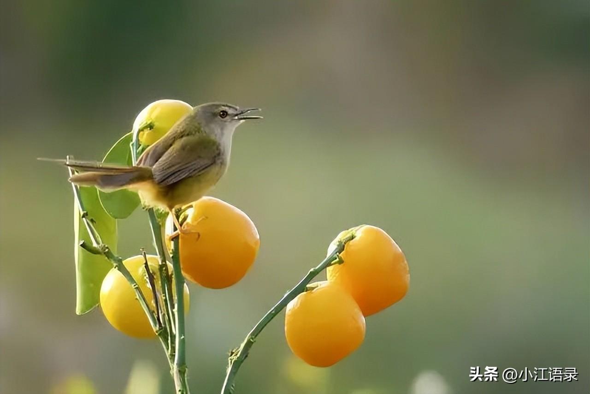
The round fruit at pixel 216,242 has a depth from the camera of 499 mm.
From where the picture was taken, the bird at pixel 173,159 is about 522 mm away.
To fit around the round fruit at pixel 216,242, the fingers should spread 46 mm.
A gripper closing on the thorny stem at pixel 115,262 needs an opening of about 5 mm.
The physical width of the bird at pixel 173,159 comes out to 50 mm.
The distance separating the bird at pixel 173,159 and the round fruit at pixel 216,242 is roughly 54 mm.
